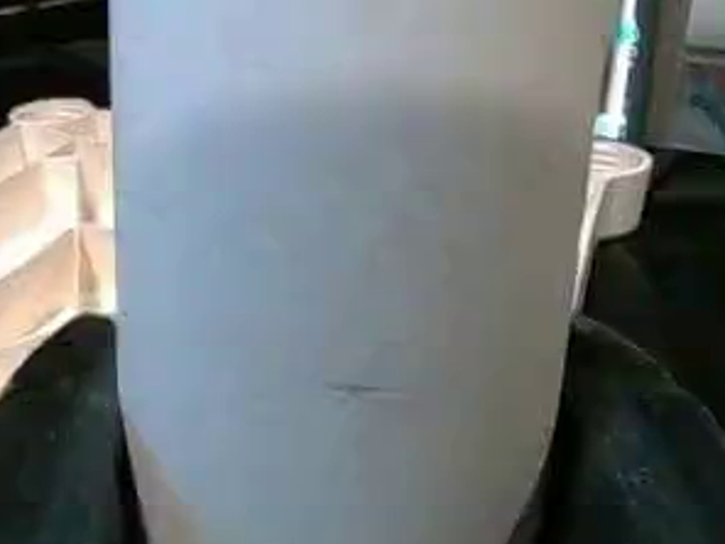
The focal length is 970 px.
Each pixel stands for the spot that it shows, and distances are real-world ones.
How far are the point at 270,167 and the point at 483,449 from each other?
0.101ft

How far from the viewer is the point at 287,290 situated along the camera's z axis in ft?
0.249

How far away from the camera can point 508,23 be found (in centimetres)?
7.4

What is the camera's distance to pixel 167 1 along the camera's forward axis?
74mm

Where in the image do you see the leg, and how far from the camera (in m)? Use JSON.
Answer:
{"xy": [368, 52], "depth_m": 0.071}

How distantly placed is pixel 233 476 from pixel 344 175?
1.10 inches

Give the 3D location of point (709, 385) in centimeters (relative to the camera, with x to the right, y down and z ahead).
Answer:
(12.2, 4.1, 36.1)

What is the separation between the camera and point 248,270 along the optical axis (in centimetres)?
7.6

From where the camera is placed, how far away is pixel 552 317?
0.086 meters

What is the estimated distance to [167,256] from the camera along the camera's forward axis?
0.262 ft

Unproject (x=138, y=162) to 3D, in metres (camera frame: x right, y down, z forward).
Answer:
(-0.019, -0.009, 0.080)

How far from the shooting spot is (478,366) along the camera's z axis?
0.082 meters

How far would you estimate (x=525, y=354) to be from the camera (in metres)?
0.085

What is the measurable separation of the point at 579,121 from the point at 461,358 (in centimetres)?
2.2

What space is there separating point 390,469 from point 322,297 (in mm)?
16
